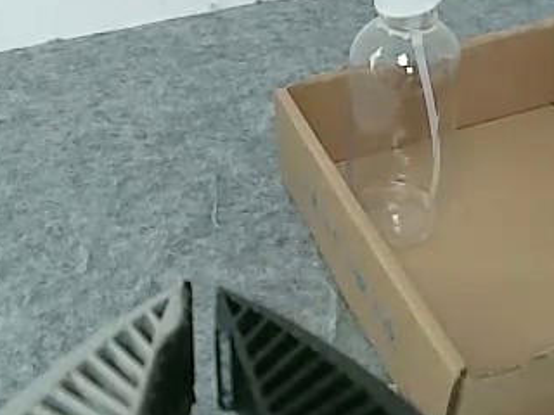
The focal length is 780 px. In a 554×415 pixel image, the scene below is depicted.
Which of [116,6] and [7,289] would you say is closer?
[7,289]

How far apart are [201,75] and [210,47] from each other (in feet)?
0.10

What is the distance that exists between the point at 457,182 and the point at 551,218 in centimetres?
5.0

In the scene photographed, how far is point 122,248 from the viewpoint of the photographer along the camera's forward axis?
41.8 cm

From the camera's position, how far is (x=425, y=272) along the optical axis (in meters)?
0.37

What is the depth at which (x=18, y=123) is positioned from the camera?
49.6 centimetres

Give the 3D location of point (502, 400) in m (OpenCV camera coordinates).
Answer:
(0.078, 0.067, 0.273)

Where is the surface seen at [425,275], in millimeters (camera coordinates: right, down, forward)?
(70, 32, 369)

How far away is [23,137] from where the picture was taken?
1.597ft

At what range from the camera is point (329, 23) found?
0.55m

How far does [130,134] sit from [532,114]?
0.24 meters

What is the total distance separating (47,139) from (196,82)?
103mm

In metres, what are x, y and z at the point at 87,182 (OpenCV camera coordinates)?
(-0.111, -0.015, 0.456)

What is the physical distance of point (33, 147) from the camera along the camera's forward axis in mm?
480

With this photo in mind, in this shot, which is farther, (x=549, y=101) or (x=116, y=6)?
(x=116, y=6)

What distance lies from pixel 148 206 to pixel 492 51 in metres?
0.21

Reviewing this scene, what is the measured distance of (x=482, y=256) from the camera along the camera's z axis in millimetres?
375

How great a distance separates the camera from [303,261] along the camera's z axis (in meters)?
0.41

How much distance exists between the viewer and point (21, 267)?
0.41 meters

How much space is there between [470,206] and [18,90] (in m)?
0.31
